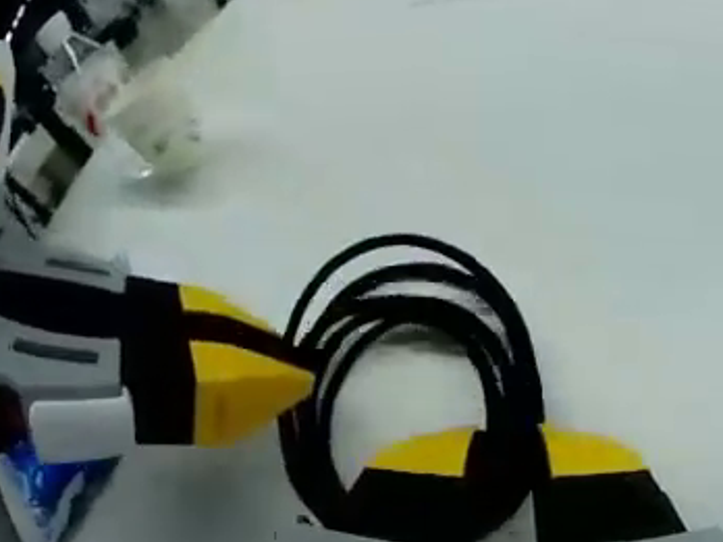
The surface at (526,540) is how far from the surface at (271,23) in cm?
=> About 54 centimetres
From this vantage point, how far off is the surface at (445,297) in cm?
=> About 17 centimetres
hey which is further back, the surface at (561,262) or the surface at (131,117)
=> The surface at (131,117)
